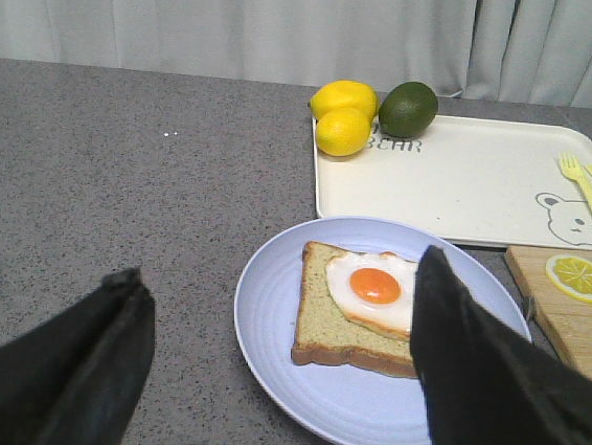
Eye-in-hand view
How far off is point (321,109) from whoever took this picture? 0.630 m
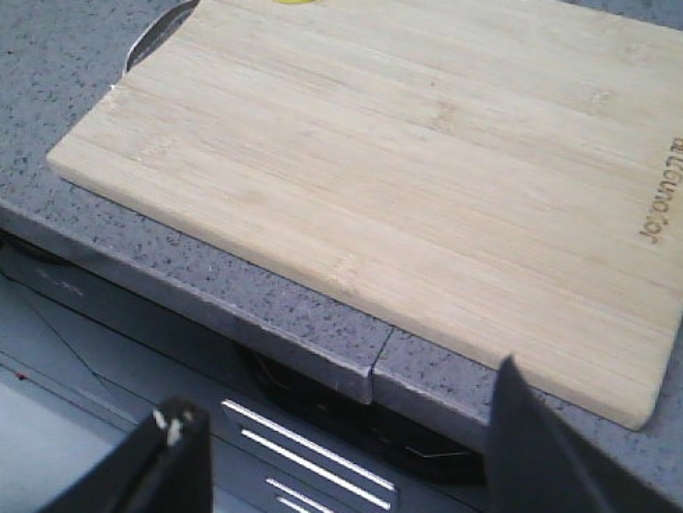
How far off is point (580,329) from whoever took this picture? 0.305 m
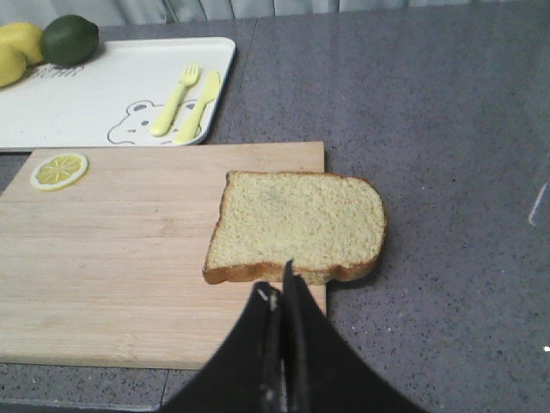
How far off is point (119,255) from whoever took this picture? 0.366 m
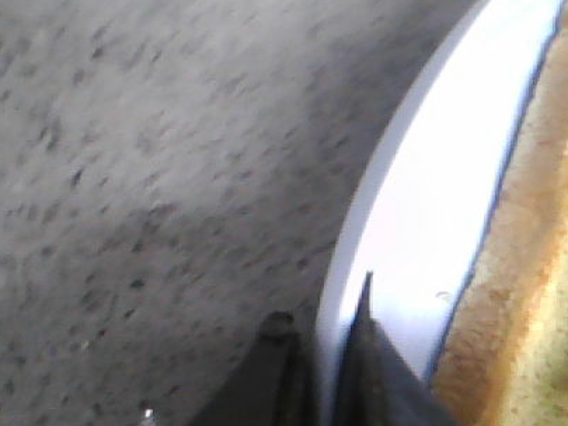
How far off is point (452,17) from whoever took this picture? 0.193 m
